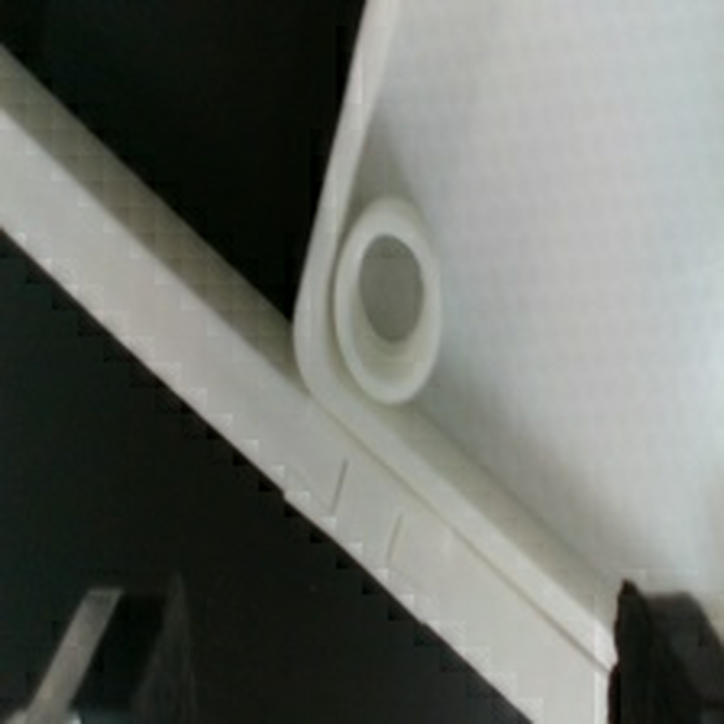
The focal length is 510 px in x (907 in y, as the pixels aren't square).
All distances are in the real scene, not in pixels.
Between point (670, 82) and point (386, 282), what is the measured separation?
96 mm

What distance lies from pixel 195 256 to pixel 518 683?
0.14 metres

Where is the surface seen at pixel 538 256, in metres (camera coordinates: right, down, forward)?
(0.058, -0.019, 0.174)

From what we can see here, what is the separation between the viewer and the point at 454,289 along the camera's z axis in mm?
179

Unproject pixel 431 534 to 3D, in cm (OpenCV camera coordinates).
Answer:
(2.1, 3.3, 16.7)

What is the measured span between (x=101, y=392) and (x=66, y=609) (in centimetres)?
6.1

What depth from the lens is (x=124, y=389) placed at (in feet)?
0.66

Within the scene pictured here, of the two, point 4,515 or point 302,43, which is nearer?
point 302,43

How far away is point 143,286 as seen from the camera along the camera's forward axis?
16.4cm

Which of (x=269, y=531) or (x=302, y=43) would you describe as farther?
(x=269, y=531)

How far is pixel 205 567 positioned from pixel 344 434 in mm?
80

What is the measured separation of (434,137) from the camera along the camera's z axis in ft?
0.56

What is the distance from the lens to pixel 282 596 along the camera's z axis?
206mm

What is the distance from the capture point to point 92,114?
18.6 centimetres

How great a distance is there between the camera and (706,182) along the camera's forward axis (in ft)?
0.54

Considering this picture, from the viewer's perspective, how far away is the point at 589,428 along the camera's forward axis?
0.18 meters

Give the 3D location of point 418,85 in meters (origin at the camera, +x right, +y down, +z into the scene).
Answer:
(0.017, -0.051, 0.170)

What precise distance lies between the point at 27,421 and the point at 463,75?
188mm

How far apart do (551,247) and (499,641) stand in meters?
0.08

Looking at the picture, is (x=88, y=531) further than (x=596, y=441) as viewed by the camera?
Yes

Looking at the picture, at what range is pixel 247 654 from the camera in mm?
213
